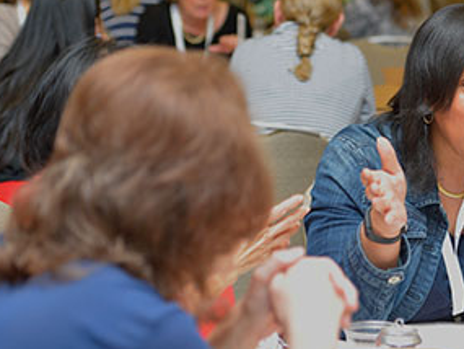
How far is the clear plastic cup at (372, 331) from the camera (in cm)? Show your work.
Endpoints: (350, 323), (394, 325)
Physical size ≈ 7.3 cm
Size in the image = √((394 − 350)² + (325 − 323)²) = 44 px
Focal length ≈ 1260 px
Distance = focal length × physical size ÷ size in the image = 1260 × 7.3 ÷ 44 = 209.0 cm
